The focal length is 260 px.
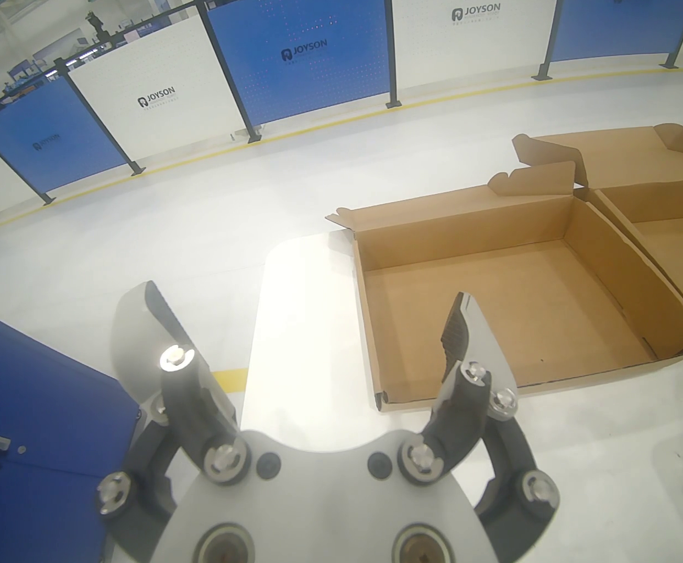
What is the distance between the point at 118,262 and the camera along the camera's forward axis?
189.2 centimetres

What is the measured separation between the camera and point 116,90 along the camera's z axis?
97.04 inches

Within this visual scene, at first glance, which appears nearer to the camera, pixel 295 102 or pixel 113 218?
pixel 113 218

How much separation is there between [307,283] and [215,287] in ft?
4.31

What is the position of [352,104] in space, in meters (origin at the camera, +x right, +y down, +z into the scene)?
(0.123, -1.921, 2.823)

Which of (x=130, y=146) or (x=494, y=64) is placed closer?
(x=494, y=64)

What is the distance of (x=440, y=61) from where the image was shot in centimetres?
249.7

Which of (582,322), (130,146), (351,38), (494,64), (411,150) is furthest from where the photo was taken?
(130,146)

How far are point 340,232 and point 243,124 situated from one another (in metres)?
3.17

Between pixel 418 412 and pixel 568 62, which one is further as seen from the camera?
pixel 568 62

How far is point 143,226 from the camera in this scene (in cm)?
217.6

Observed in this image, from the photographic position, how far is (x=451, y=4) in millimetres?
2117

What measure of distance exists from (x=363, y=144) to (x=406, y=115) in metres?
0.65

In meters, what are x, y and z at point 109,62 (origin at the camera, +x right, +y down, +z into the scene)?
(-2.275, -2.163, 2.267)

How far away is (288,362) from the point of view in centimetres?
34.7

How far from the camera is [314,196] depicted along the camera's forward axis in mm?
1949

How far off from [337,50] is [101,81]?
95.42 inches

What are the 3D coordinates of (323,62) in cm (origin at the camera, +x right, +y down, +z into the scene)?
(-17.1, -212.0, 246.8)

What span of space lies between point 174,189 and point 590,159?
9.988ft

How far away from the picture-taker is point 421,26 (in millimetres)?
2253

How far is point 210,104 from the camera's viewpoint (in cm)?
271.5

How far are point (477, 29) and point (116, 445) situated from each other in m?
3.85

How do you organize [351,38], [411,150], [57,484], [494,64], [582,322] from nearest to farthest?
[582,322] → [57,484] → [411,150] → [351,38] → [494,64]
